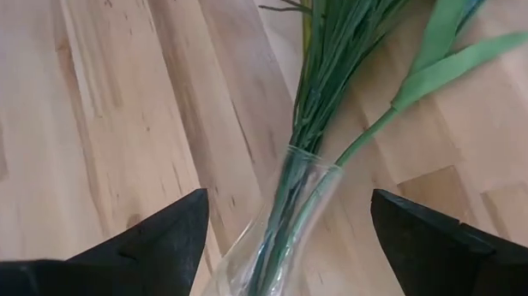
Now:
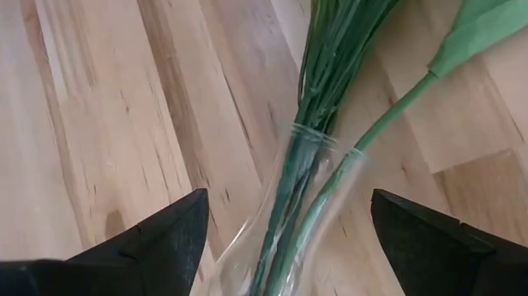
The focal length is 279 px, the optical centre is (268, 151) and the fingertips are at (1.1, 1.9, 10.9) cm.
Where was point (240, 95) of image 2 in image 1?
[245, 120]
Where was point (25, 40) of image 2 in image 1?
[57, 67]
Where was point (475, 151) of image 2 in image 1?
[427, 167]
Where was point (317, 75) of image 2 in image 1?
[307, 109]
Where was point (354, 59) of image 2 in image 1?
[335, 97]
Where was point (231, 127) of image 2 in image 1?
[237, 145]
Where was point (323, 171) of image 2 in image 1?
[311, 182]
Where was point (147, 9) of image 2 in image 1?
[168, 46]
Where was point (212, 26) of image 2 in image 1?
[222, 64]
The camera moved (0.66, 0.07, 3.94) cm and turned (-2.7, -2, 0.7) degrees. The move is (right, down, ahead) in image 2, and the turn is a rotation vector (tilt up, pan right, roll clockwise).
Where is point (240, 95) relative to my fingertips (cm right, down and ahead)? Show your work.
Match in image 1: (245, 120)
Lens distortion: small
Without the rotation = (245, 120) rotated by (2.7, 2, -0.7) degrees = (254, 107)
Parallax in x = 254 − 240 = 14 px
Pixels from centre = 254 − 268 = -14 px
Depth = (focal length × move right − pixels from centre × move ahead) ÷ parallax = (279 × 0.66 − (-14) × 3.94) ÷ 14 = (184.14 − (-55.16)) ÷ 14 = 239.3 ÷ 14 = 17.1 cm
Right of the camera = (x − centre x) × depth ÷ focal length = (240 − 268) × 17.1 ÷ 279 = -1.7 cm
Down from the camera = (y − centre y) × depth ÷ focal length = (95 − 151) × 17.1 ÷ 279 = -3.4 cm
From the fingertips = (right, down, depth) − fingertips = (-1.7, -3.4, 17.1) − (1.1, 1.9, 10.9) = (-2.8, -5.3, 6.2) cm
Is that point where the fingertips would close? no
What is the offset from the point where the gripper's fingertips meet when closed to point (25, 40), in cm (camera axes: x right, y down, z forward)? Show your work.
Match in image 1: (57, 67)
Lens distortion: small
Without the rotation = (57, 67) rotated by (2.7, 2, -0.7) degrees = (68, 57)
Parallax in x = 68 − 25 = 43 px
Pixels from centre = 68 − 268 = -200 px
Depth = (focal length × move right − pixels from centre × move ahead) ÷ parallax = (279 × 0.66 − (-200) × 3.94) ÷ 43 = (184.14 − (-788)) ÷ 43 = 972.14 ÷ 43 = 22.6 cm
Right of the camera ≈ -20.0 cm
Down from the camera ≈ -9.1 cm
From the fingertips = (right, down, depth) − fingertips = (-20.0, -9.1, 22.6) − (1.1, 1.9, 10.9) = (-21.1, -11.0, 11.7) cm
Is that point where the fingertips would close? no
